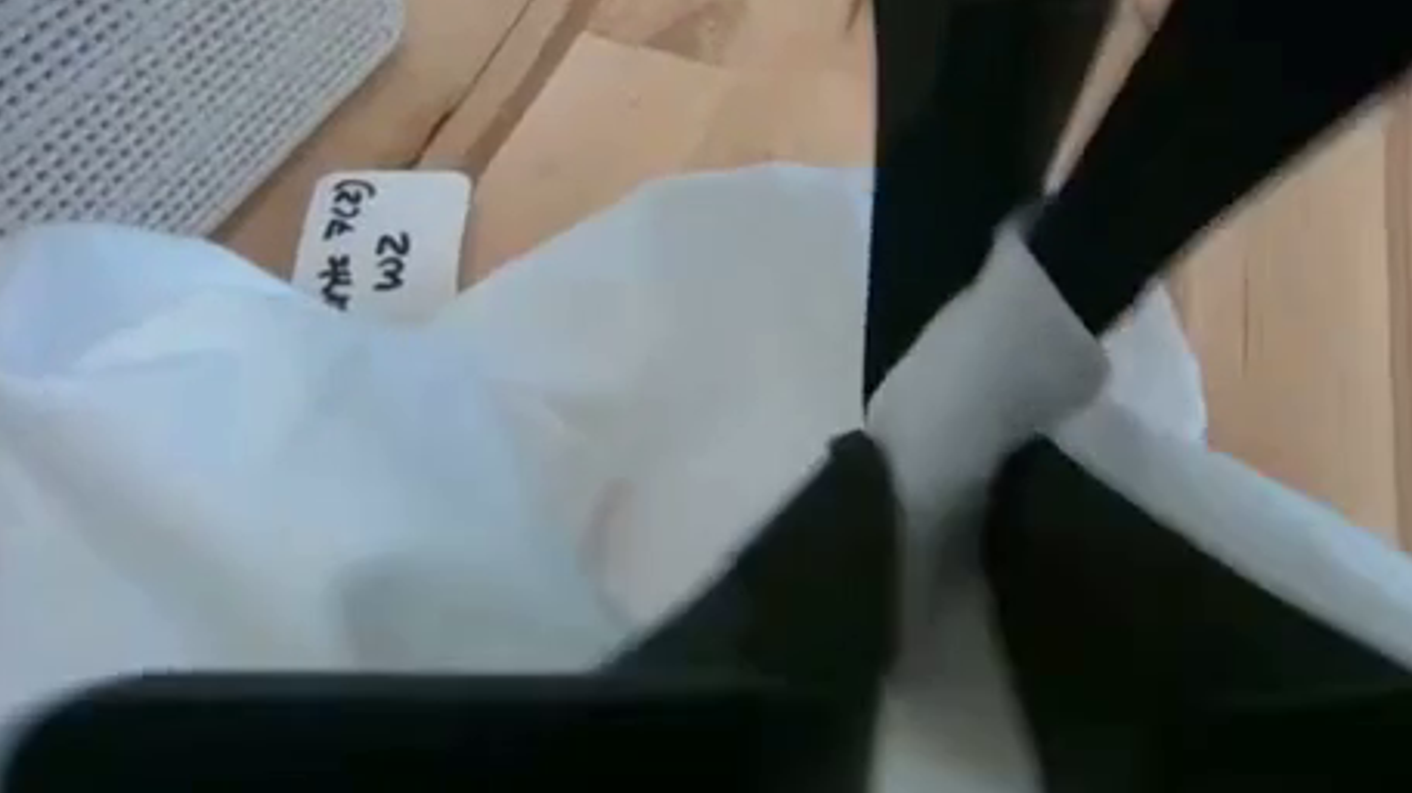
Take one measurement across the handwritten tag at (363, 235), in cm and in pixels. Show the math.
Physical span: about 3.7 cm
Endpoints: (303, 225), (459, 251)
Span in pixels = sqrt((459 - 303)^2 + (251 - 225)^2) = 158 px
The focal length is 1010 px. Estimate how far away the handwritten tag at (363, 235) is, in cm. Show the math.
Depth = focal length * physical span / span in pixels = 1010 * 3.7 / 158 = 23.7 cm
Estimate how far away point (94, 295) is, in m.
0.17
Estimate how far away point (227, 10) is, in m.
0.21
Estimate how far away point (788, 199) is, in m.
0.22
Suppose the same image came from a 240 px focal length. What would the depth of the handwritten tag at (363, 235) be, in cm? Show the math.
Depth = focal length * physical span / span in pixels = 240 * 3.7 / 158 = 5.6 cm
